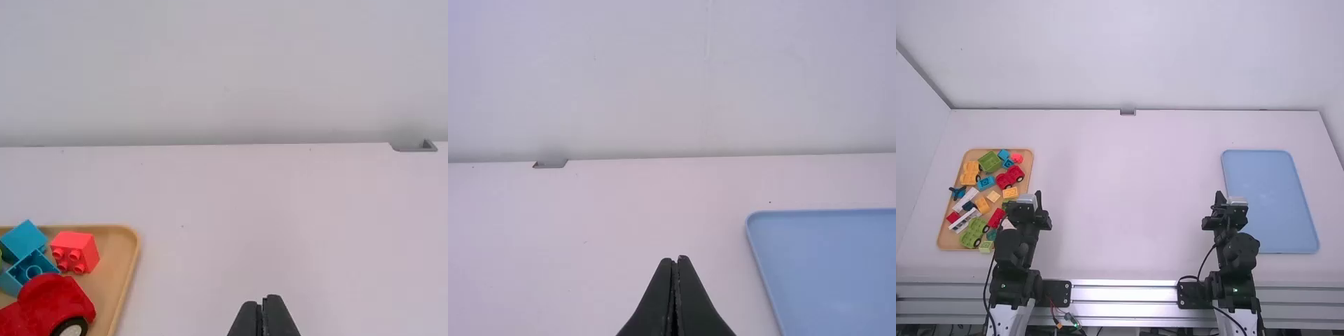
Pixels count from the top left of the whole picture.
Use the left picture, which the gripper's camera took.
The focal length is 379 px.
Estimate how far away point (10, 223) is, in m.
0.41
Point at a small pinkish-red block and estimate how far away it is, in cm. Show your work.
Pixel: (74, 252)
Endpoints: (74, 232), (74, 274)
Size in the image = 274 - 232 = 42 px
Actual size ~ 3.8 cm
Depth = focal length * actual size / size in the image = 379 * 3.8 / 42 = 34.3 cm
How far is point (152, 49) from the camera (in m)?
0.51
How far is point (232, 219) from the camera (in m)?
0.42
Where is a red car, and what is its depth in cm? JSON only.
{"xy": [26, 325], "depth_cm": 27.0}
